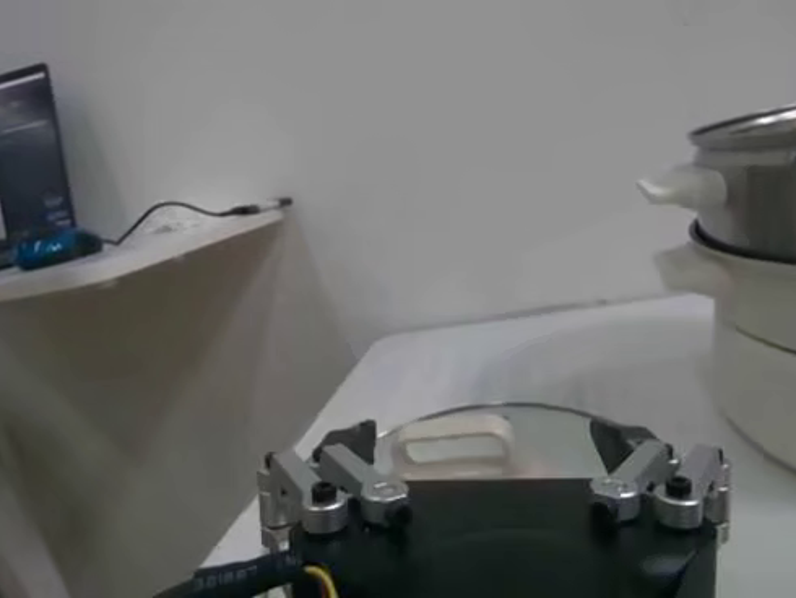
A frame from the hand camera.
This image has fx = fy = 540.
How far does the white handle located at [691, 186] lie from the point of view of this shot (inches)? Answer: Its depth is about 13.3in.
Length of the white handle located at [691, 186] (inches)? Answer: That's around 2.2in.
